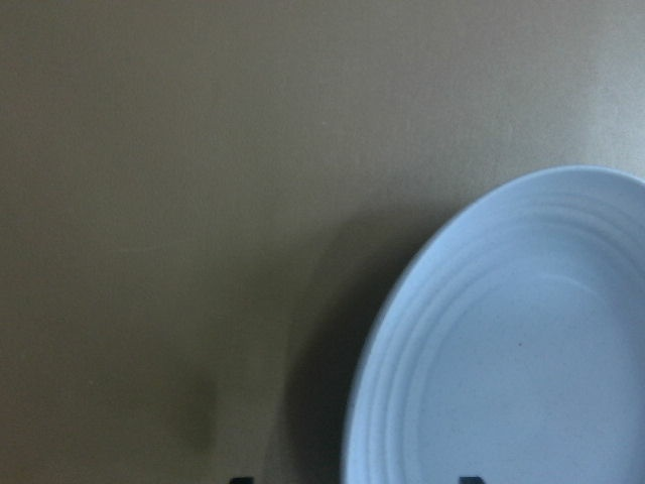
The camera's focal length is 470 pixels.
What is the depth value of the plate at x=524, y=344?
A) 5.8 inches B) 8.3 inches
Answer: B
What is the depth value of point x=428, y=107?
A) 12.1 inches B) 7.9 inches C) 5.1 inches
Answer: B
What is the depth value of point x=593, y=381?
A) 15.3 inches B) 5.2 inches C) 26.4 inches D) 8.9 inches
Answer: D
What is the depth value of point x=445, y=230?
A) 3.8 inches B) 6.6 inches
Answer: B
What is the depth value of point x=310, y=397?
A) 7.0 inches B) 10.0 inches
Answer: A
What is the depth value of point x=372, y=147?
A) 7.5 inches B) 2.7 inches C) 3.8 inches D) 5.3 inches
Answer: A
